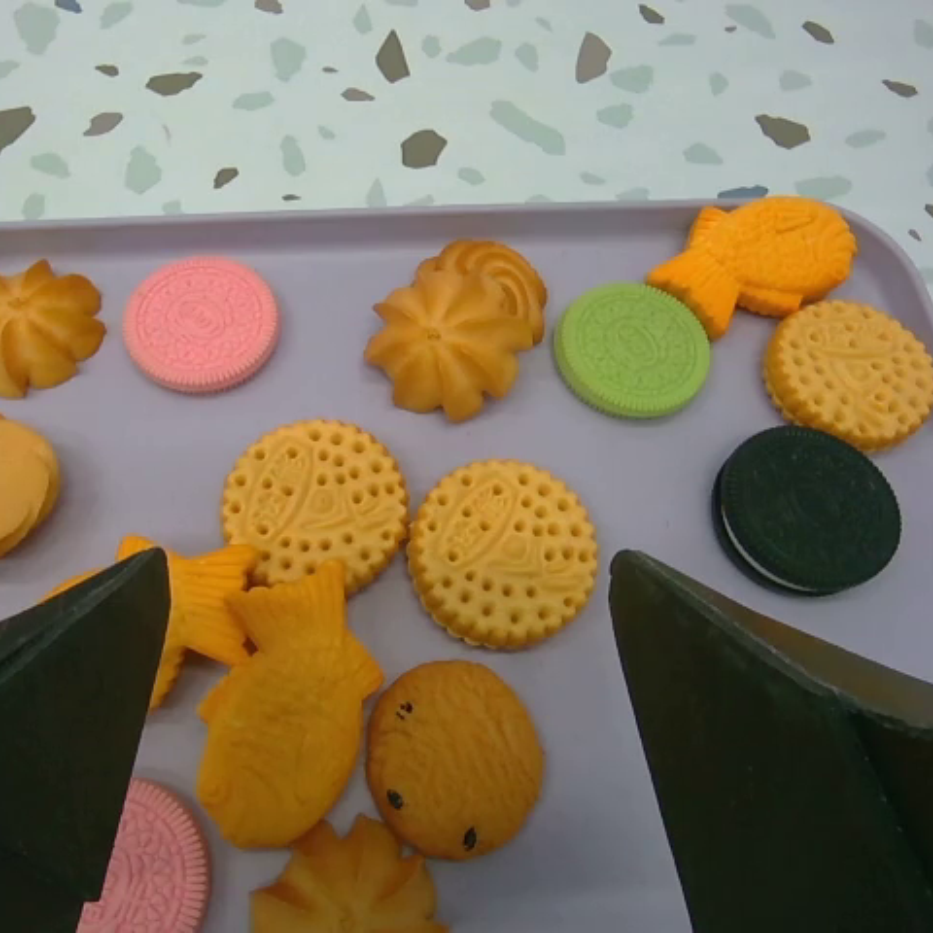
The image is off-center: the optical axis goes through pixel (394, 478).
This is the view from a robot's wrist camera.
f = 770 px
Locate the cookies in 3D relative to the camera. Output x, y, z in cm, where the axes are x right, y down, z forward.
(-2.0, 0.6, 19.0)
